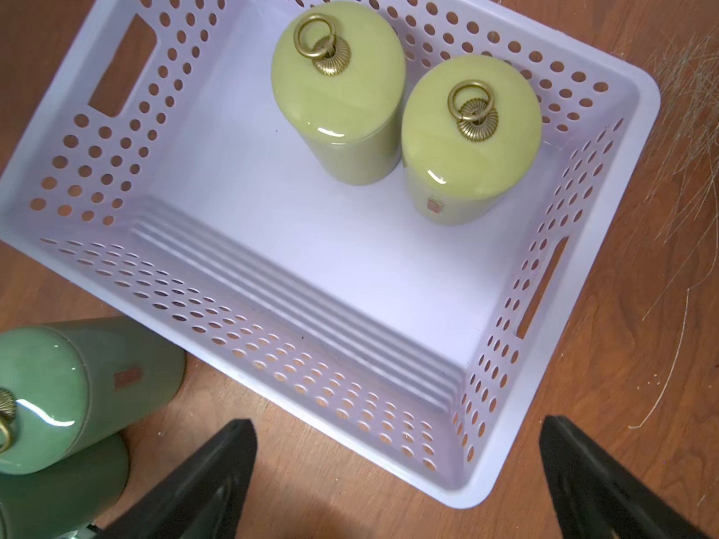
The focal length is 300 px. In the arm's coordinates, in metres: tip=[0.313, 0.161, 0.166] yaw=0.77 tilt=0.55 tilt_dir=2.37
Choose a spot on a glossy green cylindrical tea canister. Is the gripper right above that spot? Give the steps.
Glossy green cylindrical tea canister: at (337, 55)
Where the gripper would land: (406, 349)
Gap right in the image ≈ -0.038 m
Gap up in the image ≈ 0.162 m
Image right, in the arm's axes = (cos(yaw), sin(yaw)) = (cos(0.77), sin(0.77)) = (0.718, 0.696)
Image up, in the arm's axes = (-sin(yaw), cos(yaw)) = (-0.696, 0.718)
Move = gap right × image right + gap up × image up = -0.038 × (0.718, 0.696) + 0.162 × (-0.696, 0.718) = (-0.140, 0.090) m
New position = tip + move = (0.313, 0.161) + (-0.140, 0.090) = (0.173, 0.251) m
Distance to move = √((-0.140)² + 0.090²) = 0.166 m
Lined up (within 0.02 m)? 0.166 ≥ 0.02, so no
